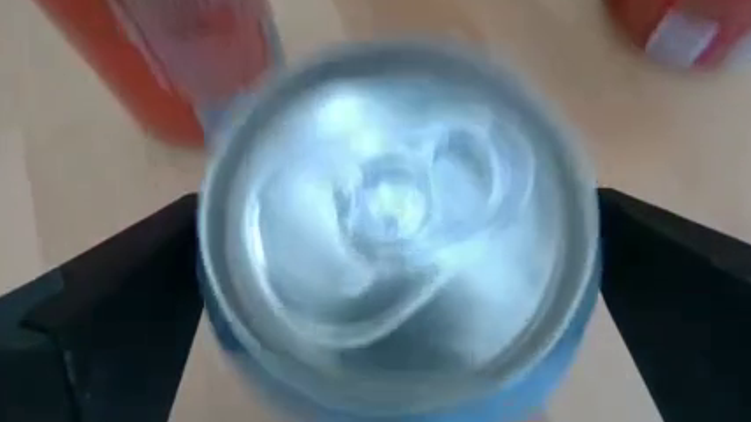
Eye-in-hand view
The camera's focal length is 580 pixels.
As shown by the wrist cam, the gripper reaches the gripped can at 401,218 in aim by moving up.
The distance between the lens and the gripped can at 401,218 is 9.0cm.
